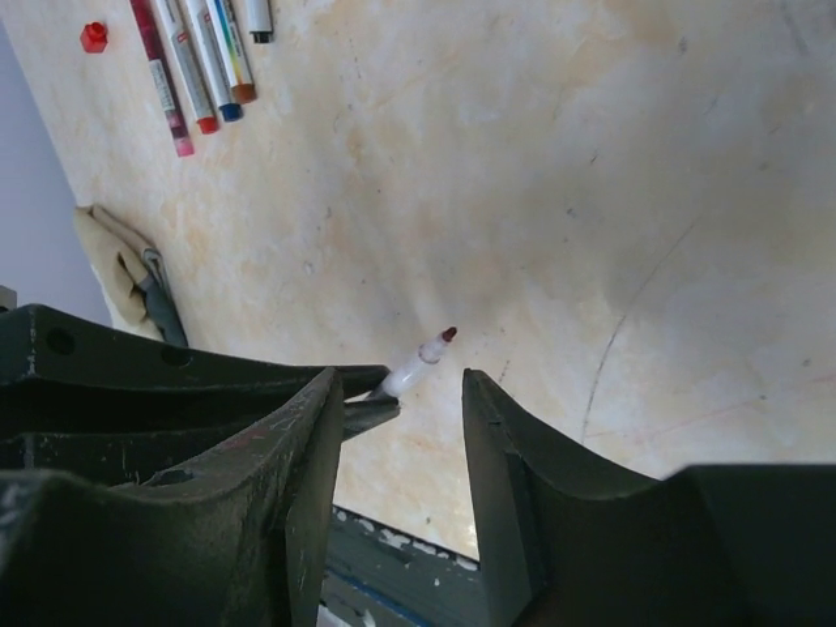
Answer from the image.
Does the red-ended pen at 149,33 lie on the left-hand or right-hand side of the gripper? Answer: Left.
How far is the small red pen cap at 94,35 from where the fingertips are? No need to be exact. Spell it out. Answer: Forty centimetres.
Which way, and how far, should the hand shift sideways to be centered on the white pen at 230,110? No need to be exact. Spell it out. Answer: Ten centimetres left.
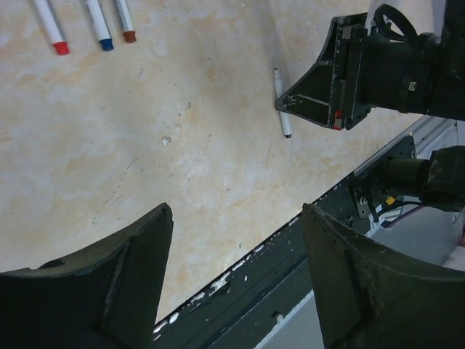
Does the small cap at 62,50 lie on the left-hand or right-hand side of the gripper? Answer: Left.
